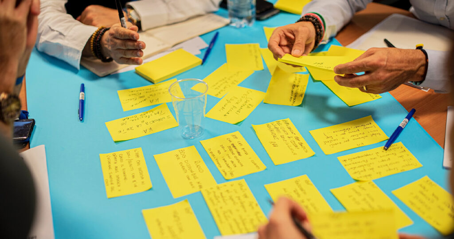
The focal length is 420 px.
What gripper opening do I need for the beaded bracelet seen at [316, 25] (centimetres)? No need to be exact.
6 centimetres
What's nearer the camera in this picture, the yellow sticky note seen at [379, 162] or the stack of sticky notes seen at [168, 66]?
the yellow sticky note
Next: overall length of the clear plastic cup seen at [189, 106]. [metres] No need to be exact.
0.10 metres
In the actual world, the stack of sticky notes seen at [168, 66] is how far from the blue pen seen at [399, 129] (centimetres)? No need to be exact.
45 centimetres
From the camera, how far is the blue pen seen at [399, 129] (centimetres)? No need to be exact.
68 centimetres
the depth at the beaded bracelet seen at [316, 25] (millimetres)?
872 millimetres
